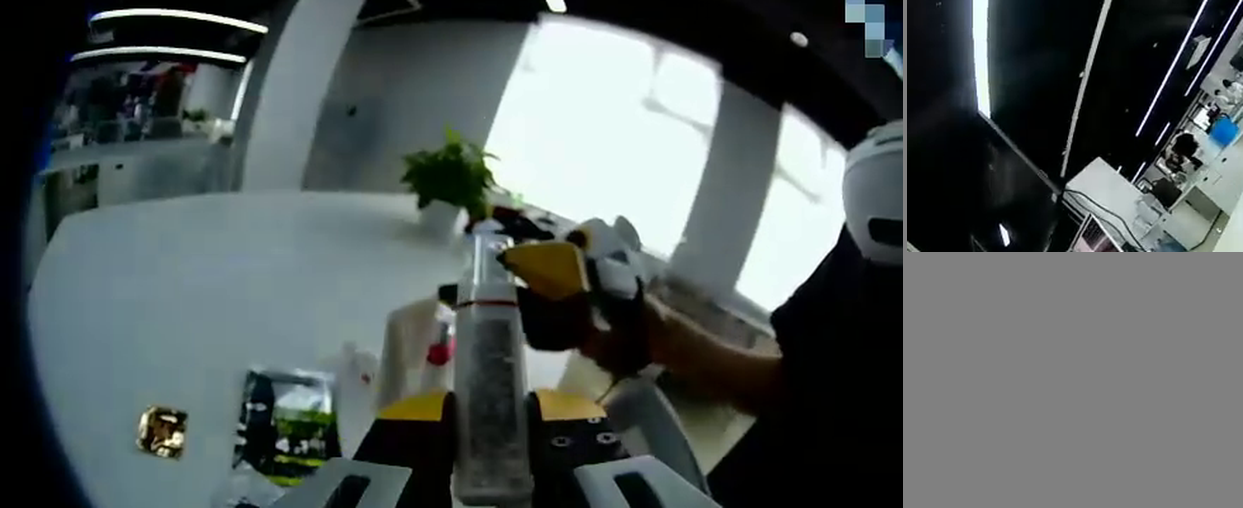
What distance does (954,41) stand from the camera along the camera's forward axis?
1962 millimetres

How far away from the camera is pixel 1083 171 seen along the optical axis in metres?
5.109

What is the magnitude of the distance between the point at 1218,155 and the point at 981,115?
8.494 ft

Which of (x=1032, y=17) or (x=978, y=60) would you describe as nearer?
(x=978, y=60)

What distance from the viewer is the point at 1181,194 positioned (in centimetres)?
338.4

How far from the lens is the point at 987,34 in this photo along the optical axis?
179.4 centimetres

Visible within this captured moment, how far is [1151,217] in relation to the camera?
12.524 feet

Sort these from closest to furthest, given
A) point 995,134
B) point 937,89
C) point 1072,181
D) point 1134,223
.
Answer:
point 995,134
point 937,89
point 1134,223
point 1072,181

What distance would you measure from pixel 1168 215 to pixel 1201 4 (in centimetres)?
368.9

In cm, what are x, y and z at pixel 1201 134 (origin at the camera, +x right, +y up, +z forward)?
(146.3, -5.4, 287.2)

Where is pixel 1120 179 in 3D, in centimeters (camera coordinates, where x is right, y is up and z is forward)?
(83.6, -97.0, 477.9)

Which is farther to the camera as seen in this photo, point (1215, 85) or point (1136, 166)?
point (1136, 166)

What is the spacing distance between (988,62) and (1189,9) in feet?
11.613

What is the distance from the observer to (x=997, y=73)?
2.491 meters

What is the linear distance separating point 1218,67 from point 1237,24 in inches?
44.08

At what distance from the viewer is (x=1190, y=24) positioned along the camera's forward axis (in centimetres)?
429.3

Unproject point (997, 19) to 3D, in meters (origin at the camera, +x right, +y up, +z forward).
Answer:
(-0.669, 0.944, 2.121)

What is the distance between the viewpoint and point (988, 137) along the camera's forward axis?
2.510 feet

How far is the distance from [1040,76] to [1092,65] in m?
0.775

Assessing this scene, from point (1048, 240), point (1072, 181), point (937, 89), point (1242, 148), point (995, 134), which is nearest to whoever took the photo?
point (995, 134)

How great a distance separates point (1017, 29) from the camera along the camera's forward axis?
2.338m

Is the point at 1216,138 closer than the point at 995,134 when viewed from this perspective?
No

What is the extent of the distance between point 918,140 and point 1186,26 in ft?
14.331
